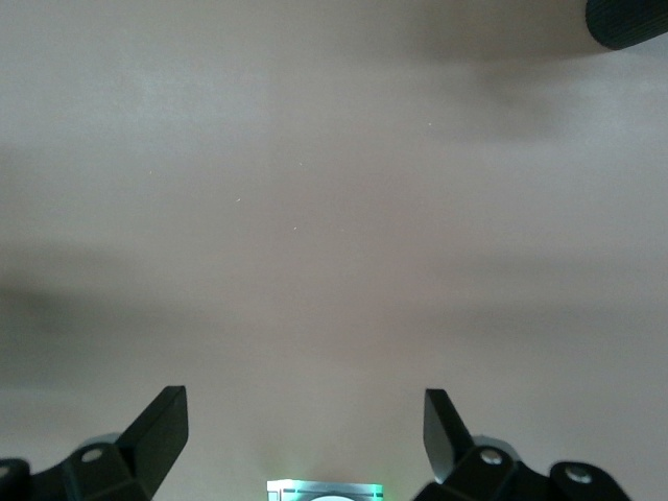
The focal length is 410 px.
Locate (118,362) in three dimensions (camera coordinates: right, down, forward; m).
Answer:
(-0.348, 0.177, 0.640)

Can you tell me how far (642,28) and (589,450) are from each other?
59.0 centimetres

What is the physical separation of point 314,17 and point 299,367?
49.4cm

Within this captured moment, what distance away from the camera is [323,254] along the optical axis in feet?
1.909

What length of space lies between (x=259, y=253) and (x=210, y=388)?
0.791 feet

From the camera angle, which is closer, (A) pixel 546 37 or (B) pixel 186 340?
(A) pixel 546 37

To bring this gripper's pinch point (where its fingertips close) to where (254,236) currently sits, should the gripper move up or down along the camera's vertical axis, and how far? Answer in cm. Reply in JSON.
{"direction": "up", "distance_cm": 8.2}

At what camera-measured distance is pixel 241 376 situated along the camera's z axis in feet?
2.080

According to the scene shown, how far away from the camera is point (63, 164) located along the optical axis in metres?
0.572

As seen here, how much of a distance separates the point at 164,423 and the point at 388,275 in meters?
0.473

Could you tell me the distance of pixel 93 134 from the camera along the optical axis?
0.560 m

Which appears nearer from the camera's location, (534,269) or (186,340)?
(534,269)

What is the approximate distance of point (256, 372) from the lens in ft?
2.070

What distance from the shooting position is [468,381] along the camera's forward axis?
2.017 ft

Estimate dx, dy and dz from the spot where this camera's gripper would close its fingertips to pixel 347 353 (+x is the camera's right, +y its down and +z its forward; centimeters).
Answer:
(2.7, 9.4, 45.1)

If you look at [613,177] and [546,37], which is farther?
[613,177]

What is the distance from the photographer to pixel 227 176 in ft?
1.851

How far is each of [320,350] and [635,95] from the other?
1.796ft

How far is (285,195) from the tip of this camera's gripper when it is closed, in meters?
0.430

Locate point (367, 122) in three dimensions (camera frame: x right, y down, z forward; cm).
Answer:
(4.2, -17.3, 53.9)

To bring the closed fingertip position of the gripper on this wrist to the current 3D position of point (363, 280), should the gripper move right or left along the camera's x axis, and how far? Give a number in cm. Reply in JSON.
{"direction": "right", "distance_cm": 5.0}

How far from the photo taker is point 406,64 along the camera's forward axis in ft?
1.706

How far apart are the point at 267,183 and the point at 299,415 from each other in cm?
36.9

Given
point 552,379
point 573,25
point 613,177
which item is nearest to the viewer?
point 573,25

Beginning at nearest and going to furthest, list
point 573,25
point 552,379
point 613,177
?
point 573,25
point 613,177
point 552,379

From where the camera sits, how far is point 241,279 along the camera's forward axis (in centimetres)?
59.7

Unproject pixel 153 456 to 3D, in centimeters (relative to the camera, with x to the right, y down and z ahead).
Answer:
(-5.6, 6.3, 12.2)
